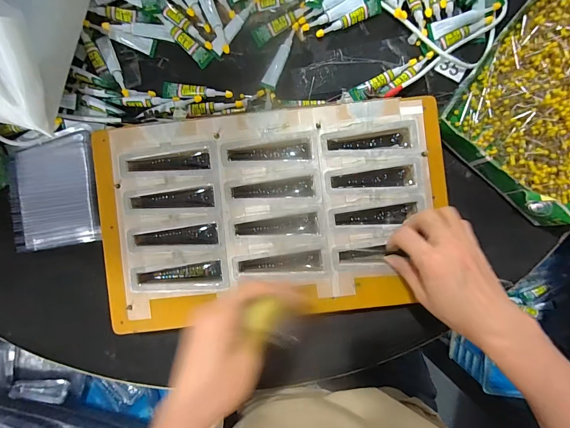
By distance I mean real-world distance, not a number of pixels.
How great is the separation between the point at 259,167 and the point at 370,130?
0.427 ft

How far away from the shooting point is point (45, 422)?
0.57 meters

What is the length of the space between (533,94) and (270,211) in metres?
0.33

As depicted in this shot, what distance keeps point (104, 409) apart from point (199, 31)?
74.0 cm

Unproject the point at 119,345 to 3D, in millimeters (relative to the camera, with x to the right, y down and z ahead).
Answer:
(-204, 161, 387)

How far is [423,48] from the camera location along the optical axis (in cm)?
39.4

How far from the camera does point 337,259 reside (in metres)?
0.36

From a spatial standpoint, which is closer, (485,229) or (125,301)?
(125,301)

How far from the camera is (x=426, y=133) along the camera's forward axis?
0.36 m

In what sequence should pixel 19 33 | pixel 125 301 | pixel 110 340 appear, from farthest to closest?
pixel 110 340, pixel 125 301, pixel 19 33

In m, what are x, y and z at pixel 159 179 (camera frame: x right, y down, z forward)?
(-0.140, -0.038, 0.351)

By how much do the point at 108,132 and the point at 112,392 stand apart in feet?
1.85

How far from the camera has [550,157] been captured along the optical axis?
39.0 cm

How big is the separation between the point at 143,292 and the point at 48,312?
151mm

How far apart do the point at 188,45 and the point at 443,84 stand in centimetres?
31.1

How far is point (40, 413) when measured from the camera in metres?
0.58

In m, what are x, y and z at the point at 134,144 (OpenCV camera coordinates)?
(-0.167, -0.077, 0.351)

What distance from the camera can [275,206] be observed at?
0.36 m

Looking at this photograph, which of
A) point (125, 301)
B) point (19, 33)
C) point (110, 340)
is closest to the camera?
point (19, 33)

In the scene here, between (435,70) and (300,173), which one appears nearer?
(300,173)

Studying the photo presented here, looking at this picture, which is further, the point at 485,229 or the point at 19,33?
the point at 485,229

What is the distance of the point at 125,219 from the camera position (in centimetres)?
35.1

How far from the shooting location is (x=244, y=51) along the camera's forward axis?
0.39 m
